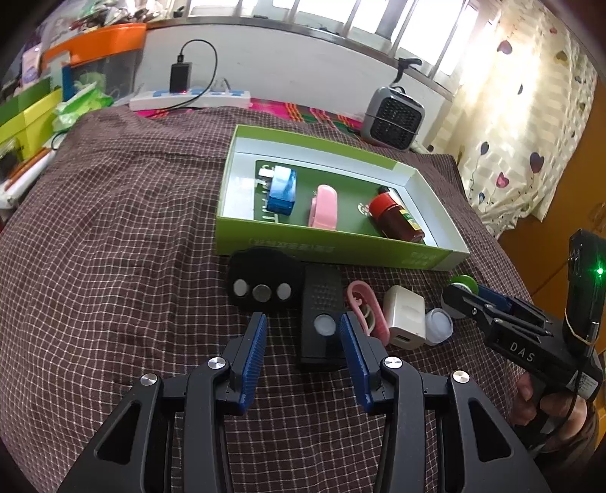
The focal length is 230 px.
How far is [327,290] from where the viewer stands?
141mm

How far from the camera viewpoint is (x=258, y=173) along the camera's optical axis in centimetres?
21.9

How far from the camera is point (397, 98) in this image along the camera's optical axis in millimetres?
345

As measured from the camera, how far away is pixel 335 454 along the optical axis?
9.5cm

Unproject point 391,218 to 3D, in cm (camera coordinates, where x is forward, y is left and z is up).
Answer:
(20.2, -8.2, 3.6)

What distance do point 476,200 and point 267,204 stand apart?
597mm

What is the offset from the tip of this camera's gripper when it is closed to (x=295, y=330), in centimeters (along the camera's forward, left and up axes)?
(0.9, 0.4, -1.0)

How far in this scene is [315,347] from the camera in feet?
0.38

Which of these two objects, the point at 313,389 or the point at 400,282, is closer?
the point at 313,389

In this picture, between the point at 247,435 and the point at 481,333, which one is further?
the point at 481,333

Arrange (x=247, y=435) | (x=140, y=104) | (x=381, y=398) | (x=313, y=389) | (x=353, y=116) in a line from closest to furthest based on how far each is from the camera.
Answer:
(x=381, y=398) → (x=247, y=435) → (x=313, y=389) → (x=140, y=104) → (x=353, y=116)

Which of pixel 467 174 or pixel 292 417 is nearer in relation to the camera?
pixel 292 417

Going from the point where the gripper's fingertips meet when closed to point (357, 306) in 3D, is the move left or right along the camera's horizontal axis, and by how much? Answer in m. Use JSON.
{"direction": "right", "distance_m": 0.036}

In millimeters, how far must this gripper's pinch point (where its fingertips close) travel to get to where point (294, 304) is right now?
14

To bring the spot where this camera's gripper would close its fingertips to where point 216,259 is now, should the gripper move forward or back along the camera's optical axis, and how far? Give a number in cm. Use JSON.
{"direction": "forward", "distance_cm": 2.3}

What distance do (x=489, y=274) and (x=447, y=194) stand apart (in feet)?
0.61

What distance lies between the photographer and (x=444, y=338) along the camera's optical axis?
14.8 centimetres

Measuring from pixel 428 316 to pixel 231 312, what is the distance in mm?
142

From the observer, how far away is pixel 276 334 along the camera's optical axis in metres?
0.14

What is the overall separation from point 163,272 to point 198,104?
15.09 inches

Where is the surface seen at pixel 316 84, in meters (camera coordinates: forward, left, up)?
(0.479, -0.035, 0.445)

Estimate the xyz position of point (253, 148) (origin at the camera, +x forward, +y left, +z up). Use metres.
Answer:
(0.233, 0.053, 0.120)

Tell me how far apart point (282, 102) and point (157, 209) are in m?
0.46

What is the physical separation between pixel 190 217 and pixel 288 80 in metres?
0.52

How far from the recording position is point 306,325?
123 mm

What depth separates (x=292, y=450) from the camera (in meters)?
0.09

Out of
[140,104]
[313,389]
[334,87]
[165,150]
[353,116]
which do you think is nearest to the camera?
[313,389]
